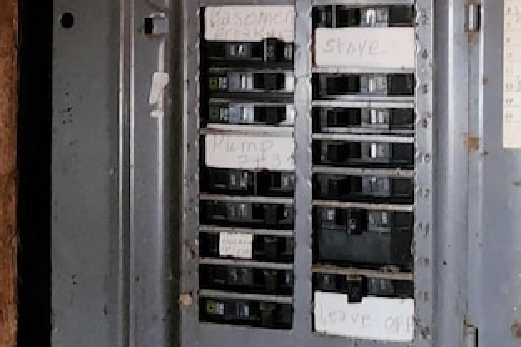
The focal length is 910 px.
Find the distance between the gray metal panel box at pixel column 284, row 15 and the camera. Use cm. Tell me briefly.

It's roughly 53.6 centimetres from the lens.

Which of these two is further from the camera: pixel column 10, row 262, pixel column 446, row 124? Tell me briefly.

My answer is pixel column 10, row 262.

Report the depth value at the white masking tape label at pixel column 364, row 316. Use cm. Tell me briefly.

Maybe 51.9 centimetres.

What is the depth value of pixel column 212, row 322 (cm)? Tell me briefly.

Approximately 54.8 centimetres.

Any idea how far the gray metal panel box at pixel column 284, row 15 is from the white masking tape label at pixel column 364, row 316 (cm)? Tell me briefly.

~17.9 centimetres

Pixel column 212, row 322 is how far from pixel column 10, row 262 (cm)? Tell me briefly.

Best guess: 15.7 centimetres.

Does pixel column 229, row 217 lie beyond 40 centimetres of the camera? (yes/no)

yes

